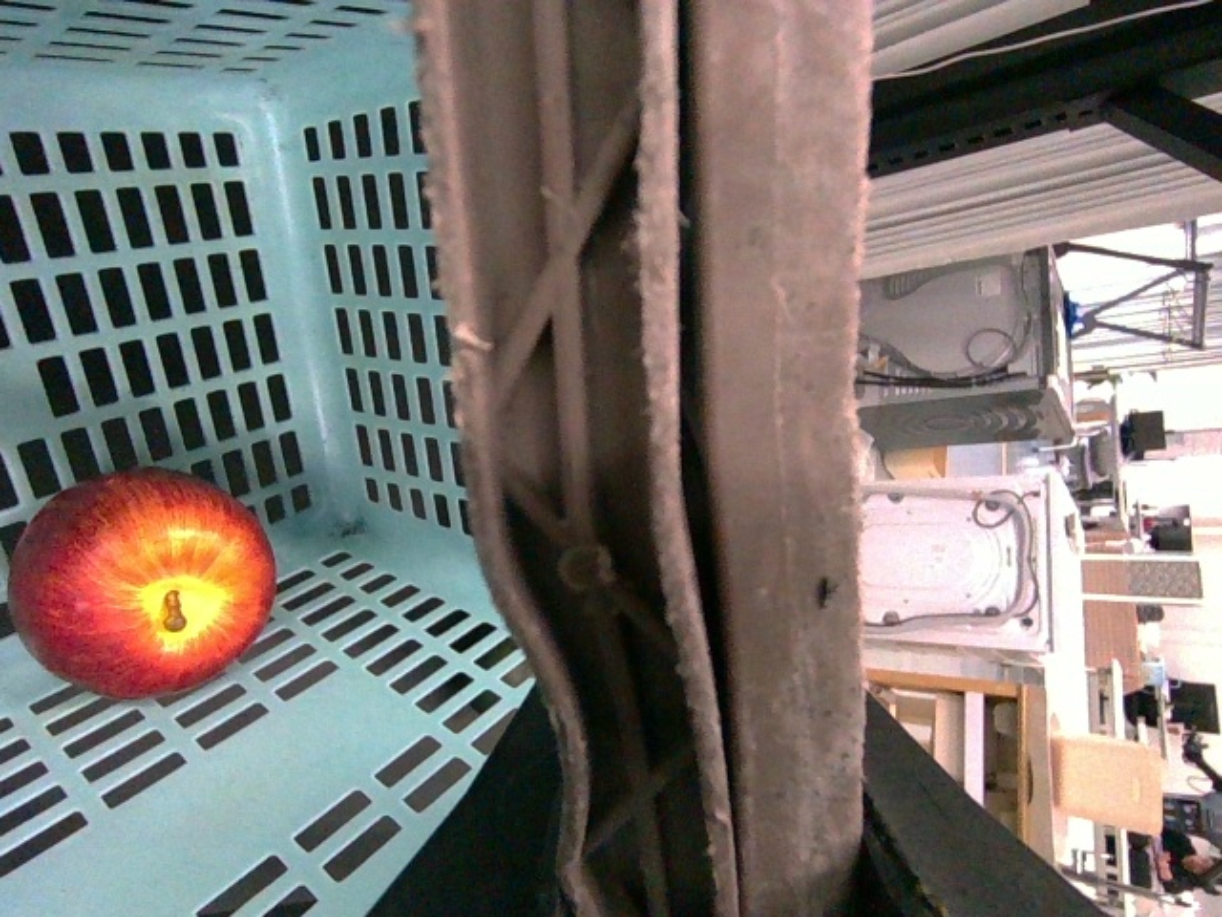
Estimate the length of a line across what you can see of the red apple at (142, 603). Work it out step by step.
Actual span: about 7.5 cm
Opposite edges: (142, 469), (142, 696)
Apparent span = 696 - 469 = 227 px
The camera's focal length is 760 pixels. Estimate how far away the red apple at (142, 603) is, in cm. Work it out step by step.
Distance = focal length * actual span / apparent span = 760 * 7.5 / 227 = 25.1 cm
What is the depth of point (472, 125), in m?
0.071
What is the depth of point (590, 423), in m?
0.076
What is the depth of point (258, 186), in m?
0.310
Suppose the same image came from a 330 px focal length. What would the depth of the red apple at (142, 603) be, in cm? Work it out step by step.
Distance = focal length * actual span / apparent span = 330 * 7.5 / 227 = 10.9 cm
